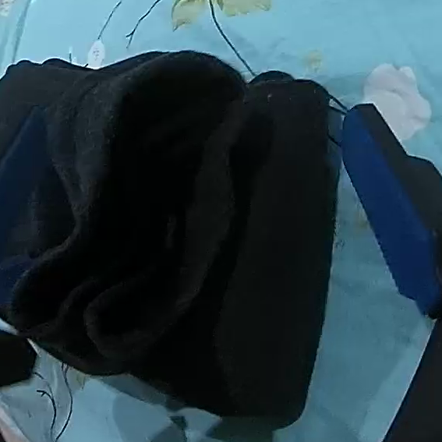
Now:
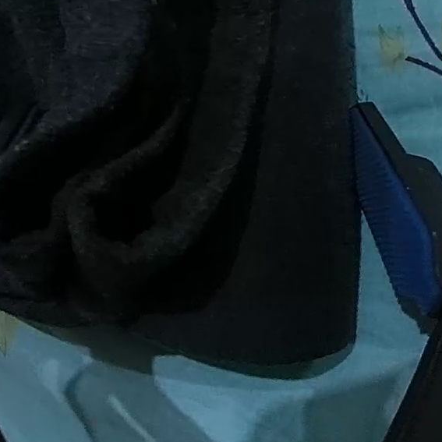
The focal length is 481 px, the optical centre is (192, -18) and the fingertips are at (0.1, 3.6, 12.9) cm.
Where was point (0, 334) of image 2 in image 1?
[79, 375]
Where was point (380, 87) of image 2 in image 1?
[352, 240]
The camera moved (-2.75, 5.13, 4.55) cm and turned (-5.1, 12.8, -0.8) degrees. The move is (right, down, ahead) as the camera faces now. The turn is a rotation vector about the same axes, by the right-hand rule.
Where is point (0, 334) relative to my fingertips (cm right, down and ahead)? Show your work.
Same point in image 1: (79, 375)
Lens distortion: too large to triangulate
Estimated depth ≈ 14.1 cm
Right of the camera ≈ -7.6 cm
Down from the camera ≈ 13.9 cm
From the fingertips = (right, down, depth) - fingertips = (-7.6, 13.9, 14.1) - (0.1, 3.6, 12.9) = (-7.7, 10.3, 1.2) cm
Between the fingers? no
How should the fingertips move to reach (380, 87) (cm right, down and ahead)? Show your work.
Same point in image 1: (352, 240)
Lens distortion: too large to triangulate
Estimated depth ≈ 11.2 cm
Right of the camera ≈ 4.7 cm
Down from the camera ≈ 2.6 cm
From the fingertips = (right, down, depth) - fingertips = (4.7, 2.6, 11.2) - (0.1, 3.6, 12.9) = (4.6, -1.0, -1.7) cm
Between the fingers? maybe
